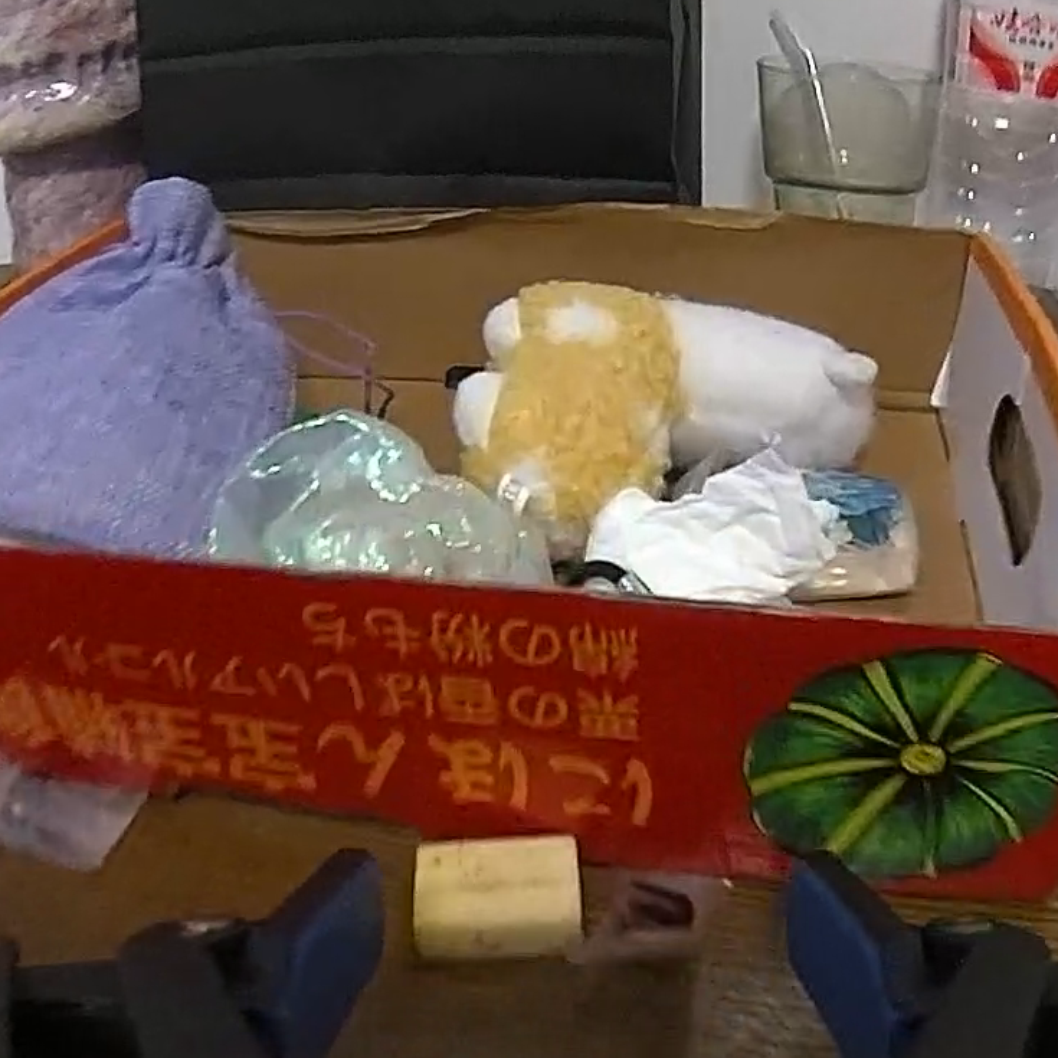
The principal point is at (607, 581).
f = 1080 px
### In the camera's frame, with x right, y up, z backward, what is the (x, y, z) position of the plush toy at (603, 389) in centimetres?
(0.4, 6.0, -27.9)

